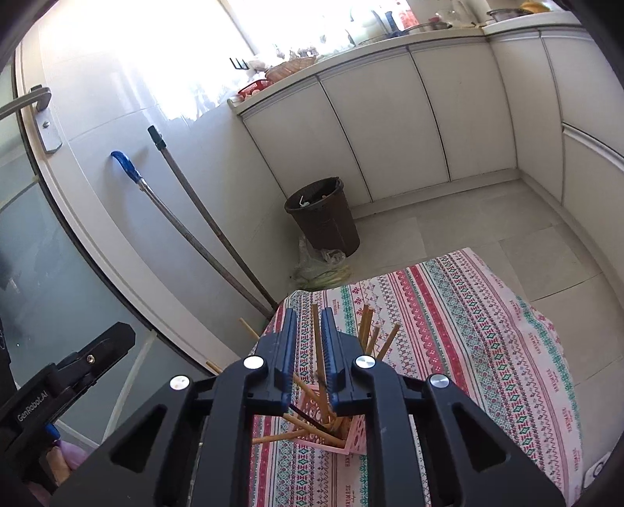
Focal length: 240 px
* **closer: pixel <208, 130> or pixel <269, 231>:** pixel <208, 130>
* **pixel <471, 325> distance from lens:** 30 centimeters
* **pixel <471, 258> distance from lens:** 40 centimeters
* **pixel <380, 203> depth (from camera):** 112 centimeters
* **pixel <176, 85> distance to camera:** 61 centimeters
* **depth to pixel <333, 183>:** 102 centimeters
* **pixel <176, 85> to pixel <471, 258> straight line:** 105 centimeters
